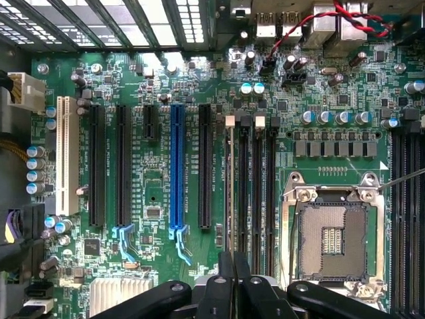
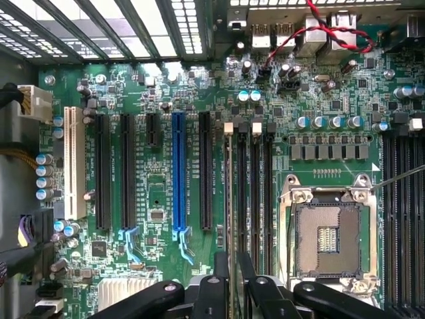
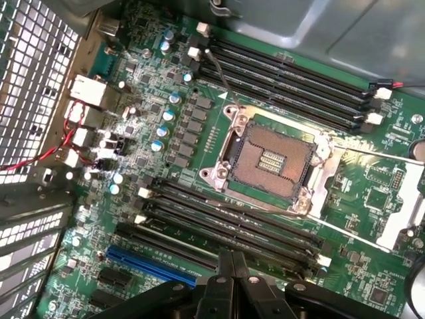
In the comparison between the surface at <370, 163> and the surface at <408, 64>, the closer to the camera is the surface at <408, 64>.
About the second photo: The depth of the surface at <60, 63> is 0.211 meters.
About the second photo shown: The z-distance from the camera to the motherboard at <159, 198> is 0.210 meters.
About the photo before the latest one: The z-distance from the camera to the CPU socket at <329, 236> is 0.204 meters.
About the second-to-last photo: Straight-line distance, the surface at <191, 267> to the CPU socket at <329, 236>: 0.112 meters.
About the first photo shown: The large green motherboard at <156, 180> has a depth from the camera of 0.199 meters.
